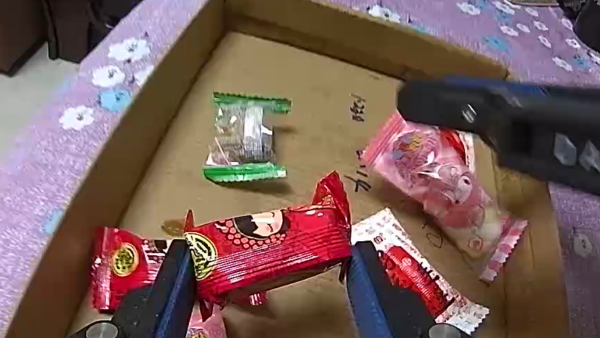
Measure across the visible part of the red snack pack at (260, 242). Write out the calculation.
Actual size ≈ 4.5 cm
Opposite edges: (193, 262), (349, 217)
Apparent size = sqrt((349 - 193)^2 + (262 - 217)^2) = 162 px
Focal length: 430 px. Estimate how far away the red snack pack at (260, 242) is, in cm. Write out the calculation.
Depth = focal length * actual size / apparent size = 430 * 4.5 / 162 = 11.9 cm
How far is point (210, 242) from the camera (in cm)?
11.3
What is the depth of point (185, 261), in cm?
10.7
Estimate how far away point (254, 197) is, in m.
0.204
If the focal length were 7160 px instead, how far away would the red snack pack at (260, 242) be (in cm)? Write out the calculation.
Depth = focal length * actual size / apparent size = 7160 * 4.5 / 162 = 198.9 cm
